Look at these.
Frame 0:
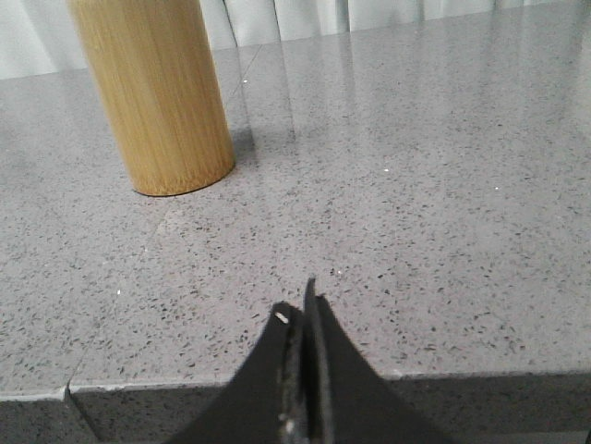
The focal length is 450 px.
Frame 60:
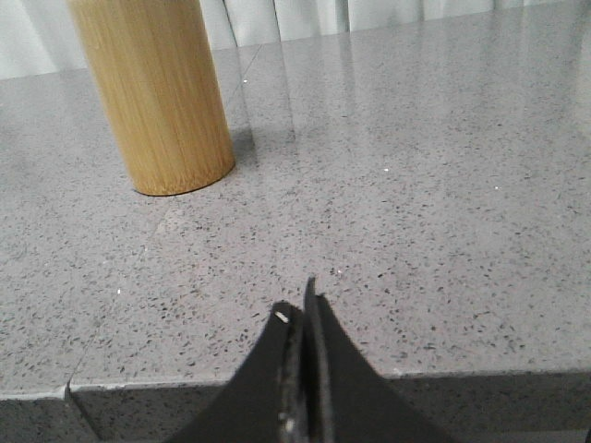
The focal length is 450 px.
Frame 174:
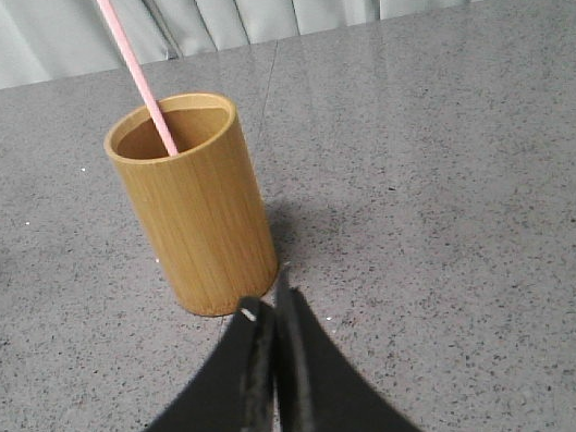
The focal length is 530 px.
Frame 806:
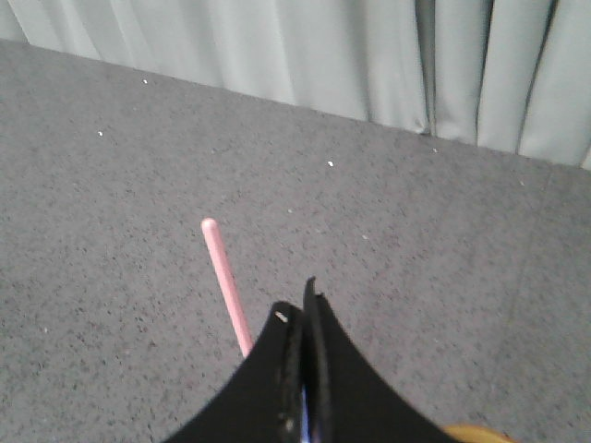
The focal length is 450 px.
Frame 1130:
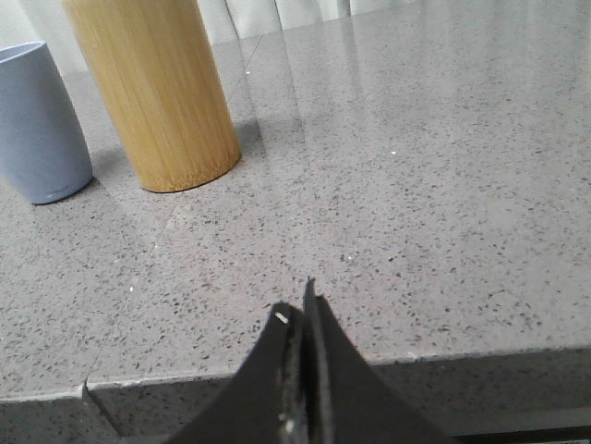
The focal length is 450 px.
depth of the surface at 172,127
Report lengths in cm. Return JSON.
{"answer_cm": 30.0}
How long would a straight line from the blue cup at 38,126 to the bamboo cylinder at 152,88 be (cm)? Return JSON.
{"answer_cm": 9.9}
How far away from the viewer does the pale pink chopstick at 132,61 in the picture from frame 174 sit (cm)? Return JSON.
{"answer_cm": 32.8}
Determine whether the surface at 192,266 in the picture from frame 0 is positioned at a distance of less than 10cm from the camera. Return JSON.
{"answer": false}
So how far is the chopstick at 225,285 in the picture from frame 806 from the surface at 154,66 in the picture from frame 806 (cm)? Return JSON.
{"answer_cm": 61.9}
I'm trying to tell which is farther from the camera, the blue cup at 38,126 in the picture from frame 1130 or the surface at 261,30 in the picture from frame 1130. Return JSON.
{"answer": "surface at 261,30 in the picture from frame 1130"}
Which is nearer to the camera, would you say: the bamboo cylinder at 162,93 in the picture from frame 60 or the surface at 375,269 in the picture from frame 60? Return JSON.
{"answer": "surface at 375,269 in the picture from frame 60"}
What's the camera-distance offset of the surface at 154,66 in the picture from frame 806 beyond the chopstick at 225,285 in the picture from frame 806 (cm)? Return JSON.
{"answer_cm": 51.1}
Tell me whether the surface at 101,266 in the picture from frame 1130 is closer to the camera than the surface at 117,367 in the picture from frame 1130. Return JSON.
{"answer": false}
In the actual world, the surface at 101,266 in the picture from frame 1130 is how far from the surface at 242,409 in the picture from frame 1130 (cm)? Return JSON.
{"answer_cm": 22.2}
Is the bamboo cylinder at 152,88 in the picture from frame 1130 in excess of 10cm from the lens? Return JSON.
{"answer": true}
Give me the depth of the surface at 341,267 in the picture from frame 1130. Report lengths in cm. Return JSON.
{"answer_cm": 22.0}
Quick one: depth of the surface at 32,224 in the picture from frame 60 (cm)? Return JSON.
{"answer_cm": 31.9}
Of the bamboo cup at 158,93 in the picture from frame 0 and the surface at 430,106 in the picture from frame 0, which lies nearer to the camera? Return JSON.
{"answer": "bamboo cup at 158,93 in the picture from frame 0"}
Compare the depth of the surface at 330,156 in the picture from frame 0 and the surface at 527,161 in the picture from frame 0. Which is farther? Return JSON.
{"answer": "surface at 330,156 in the picture from frame 0"}
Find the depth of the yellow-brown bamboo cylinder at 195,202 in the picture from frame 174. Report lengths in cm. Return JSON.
{"answer_cm": 30.8}
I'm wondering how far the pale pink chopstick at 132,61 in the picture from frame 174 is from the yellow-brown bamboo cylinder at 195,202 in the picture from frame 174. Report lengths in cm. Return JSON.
{"answer_cm": 10.1}
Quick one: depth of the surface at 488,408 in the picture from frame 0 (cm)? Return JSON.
{"answer_cm": 17.3}
